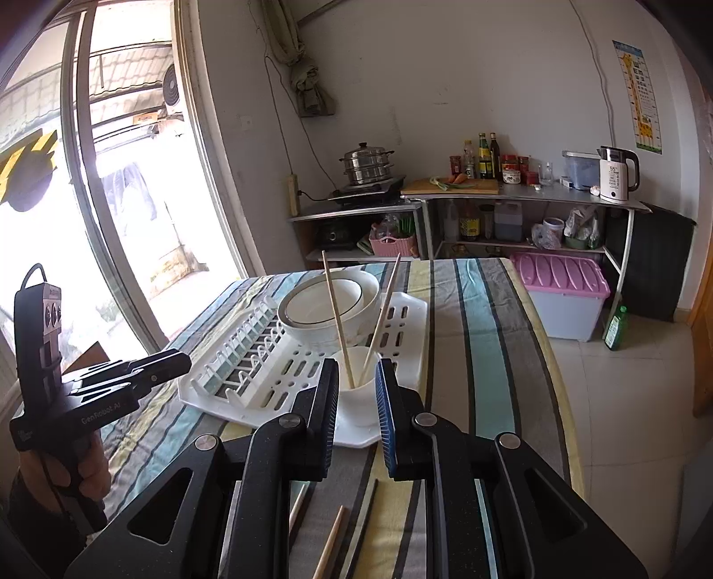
Which one is deeper in the image, the spot at pixel [546, 227] or the spot at pixel [527, 450]? the spot at pixel [546, 227]
Along the optical axis, what's the offset from the spot at pixel [281, 379] to the spot at pixel [184, 190] (inches)? approx. 79.3 inches
Does the camera see the spot at pixel [150, 174] at a greater distance than the spot at pixel [364, 429]? yep
How far is the spot at pixel [229, 156] from me, looking through this camera (inches)? approx. 42.2 inches
Say how far the spot at pixel [150, 174] is from the spot at pixel [229, 156]. Report lengths in inches. approx. 74.8 inches
